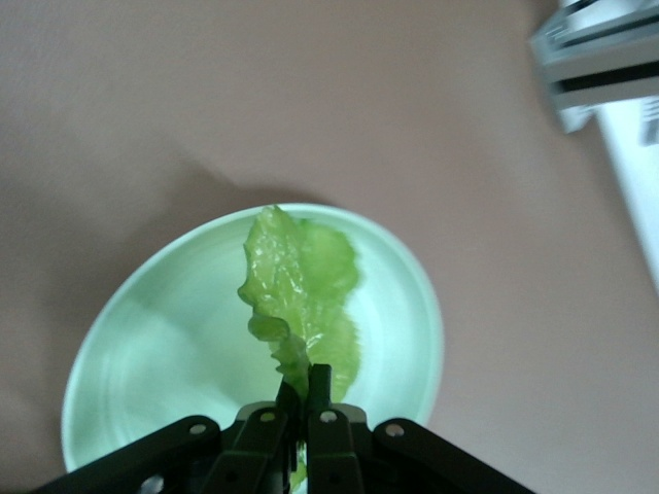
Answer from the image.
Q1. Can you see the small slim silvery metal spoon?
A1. nope

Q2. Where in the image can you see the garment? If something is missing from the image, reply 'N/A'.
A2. N/A

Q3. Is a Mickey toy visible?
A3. nope

